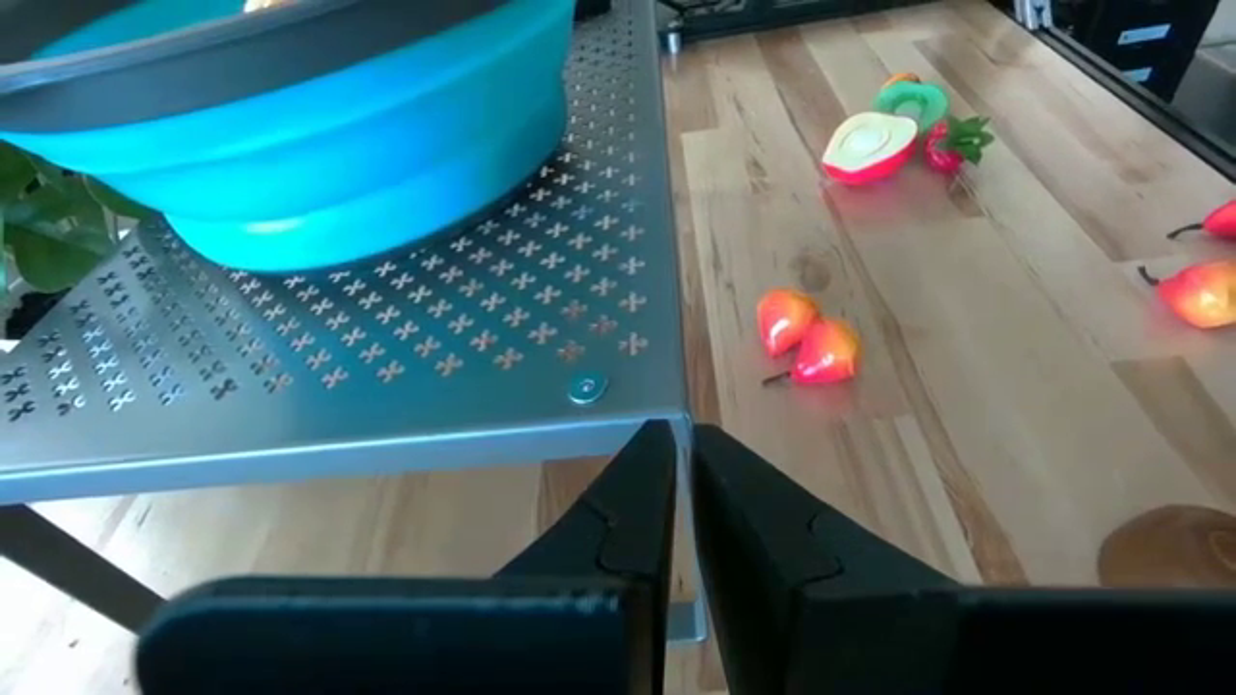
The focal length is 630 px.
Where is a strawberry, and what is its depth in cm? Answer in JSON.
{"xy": [958, 138], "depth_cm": 40.9}
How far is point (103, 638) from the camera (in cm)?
27.4
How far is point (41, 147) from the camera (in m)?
0.141
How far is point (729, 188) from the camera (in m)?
0.453
